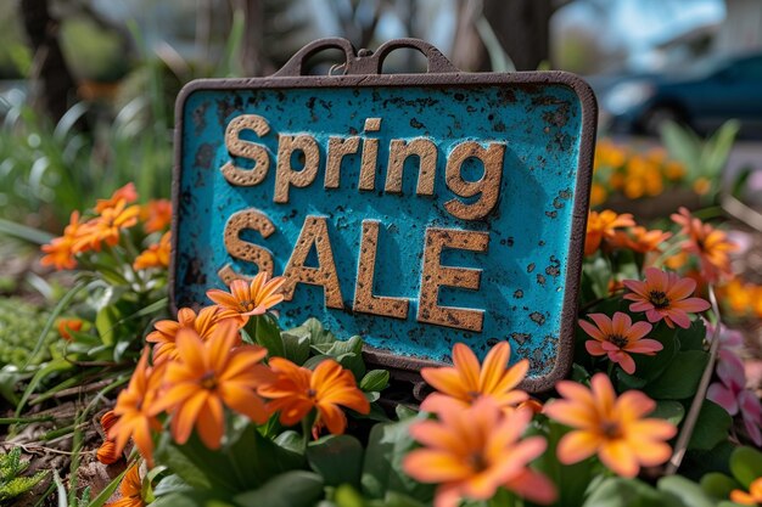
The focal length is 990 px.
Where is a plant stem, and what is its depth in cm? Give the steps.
Location: (699, 395)
Opposite edges: (674, 473), (713, 288)
Size in pixels = sqrt((713 - 674)**2 + (473 - 288)**2) = 189 px
Actual size ~ 9.2 cm
Depth = focal length * actual size / size in pixels = 990 * 9.2 / 189 = 48.2 cm
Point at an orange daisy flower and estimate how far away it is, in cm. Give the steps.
Location: (610, 427)
Opposite edges: (550, 403), (671, 452)
Size in pixels = sqrt((671 - 550)**2 + (452 - 403)**2) = 131 px
Actual size ~ 5.4 cm
Depth = focal length * actual size / size in pixels = 990 * 5.4 / 131 = 40.8 cm
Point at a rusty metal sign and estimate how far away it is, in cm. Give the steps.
Location: (394, 203)
Opposite edges: (175, 167), (581, 236)
Size in pixels = sqrt((581 - 175)**2 + (236 - 167)**2) = 412 px
Actual size ~ 23.4 cm
Depth = focal length * actual size / size in pixels = 990 * 23.4 / 412 = 56.2 cm
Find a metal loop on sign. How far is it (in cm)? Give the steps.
Location: (365, 57)
Opposite edges: (273, 74), (446, 57)
Size in pixels = sqrt((446 - 273)**2 + (74 - 57)**2) = 174 px
Actual size ~ 10.2 cm
Depth = focal length * actual size / size in pixels = 990 * 10.2 / 174 = 58.0 cm
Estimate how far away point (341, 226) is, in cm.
58.1
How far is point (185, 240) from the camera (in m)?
0.628
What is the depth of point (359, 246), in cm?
57.5
